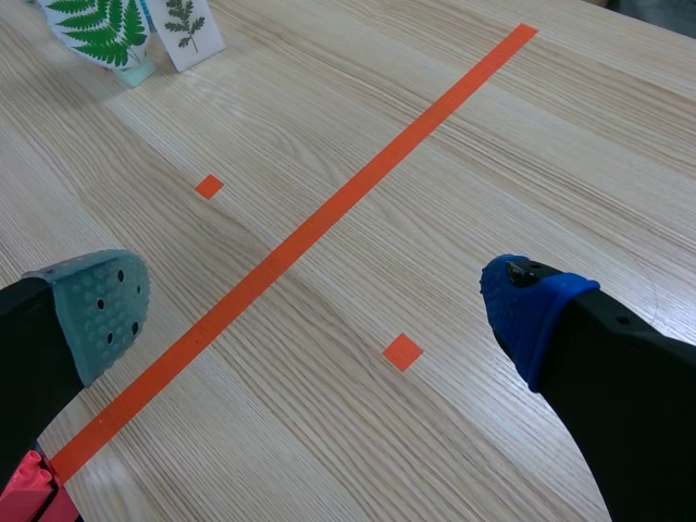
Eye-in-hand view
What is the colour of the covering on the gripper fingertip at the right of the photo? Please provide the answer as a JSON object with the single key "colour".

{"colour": "blue"}

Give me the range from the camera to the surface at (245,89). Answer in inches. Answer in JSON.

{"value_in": 16.9}

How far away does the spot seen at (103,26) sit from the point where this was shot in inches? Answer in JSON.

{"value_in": 15.5}

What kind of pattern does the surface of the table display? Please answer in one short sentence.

The table displays a streaked wood-grain pattern.

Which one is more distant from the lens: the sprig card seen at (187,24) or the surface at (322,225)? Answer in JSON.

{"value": "sprig card seen at (187,24)"}

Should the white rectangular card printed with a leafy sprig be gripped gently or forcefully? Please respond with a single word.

Gently

